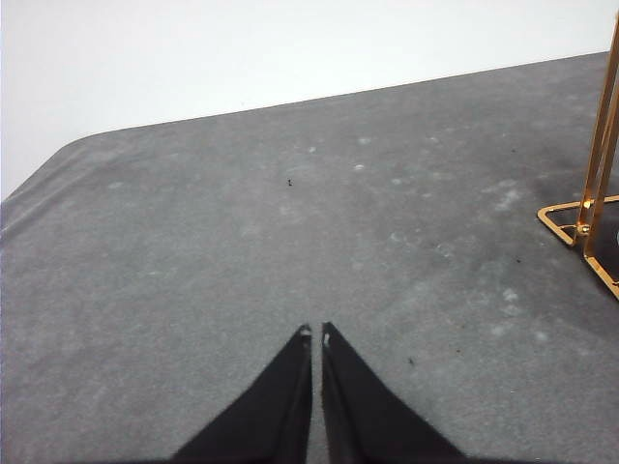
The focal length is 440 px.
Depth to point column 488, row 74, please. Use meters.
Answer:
0.667 m
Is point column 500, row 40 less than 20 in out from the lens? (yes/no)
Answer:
no
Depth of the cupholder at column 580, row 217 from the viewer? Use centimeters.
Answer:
30.2 cm
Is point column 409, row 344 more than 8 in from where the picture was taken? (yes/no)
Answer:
yes
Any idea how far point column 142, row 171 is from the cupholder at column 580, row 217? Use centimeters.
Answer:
47.0 cm
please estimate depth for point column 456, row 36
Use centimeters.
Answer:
65.9 cm
